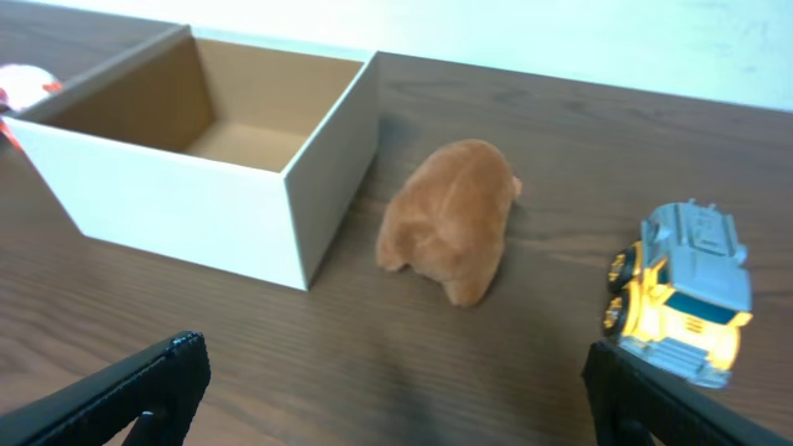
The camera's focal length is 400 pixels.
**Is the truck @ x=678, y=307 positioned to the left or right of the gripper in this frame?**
right

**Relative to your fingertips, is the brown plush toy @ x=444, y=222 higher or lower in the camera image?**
higher

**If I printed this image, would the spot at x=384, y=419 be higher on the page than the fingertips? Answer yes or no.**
no

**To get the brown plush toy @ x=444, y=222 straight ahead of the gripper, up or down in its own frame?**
down

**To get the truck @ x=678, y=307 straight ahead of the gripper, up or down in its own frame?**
down

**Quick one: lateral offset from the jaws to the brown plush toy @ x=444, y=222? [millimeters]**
right 30 mm

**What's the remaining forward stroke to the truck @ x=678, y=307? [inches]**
4.5 in

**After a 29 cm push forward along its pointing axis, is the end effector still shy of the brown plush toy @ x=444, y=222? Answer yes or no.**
no

